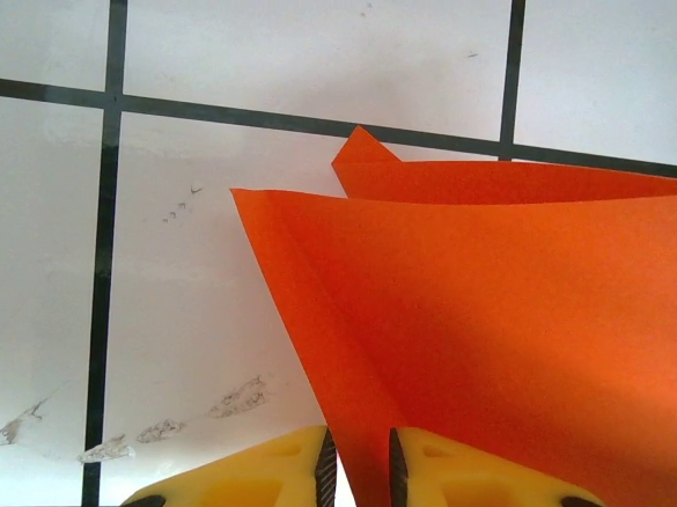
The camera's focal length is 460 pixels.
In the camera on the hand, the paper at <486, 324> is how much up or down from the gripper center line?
Up 12 millimeters.
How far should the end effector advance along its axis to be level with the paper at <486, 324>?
About 28 millimeters.
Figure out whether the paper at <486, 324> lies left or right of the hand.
Right.
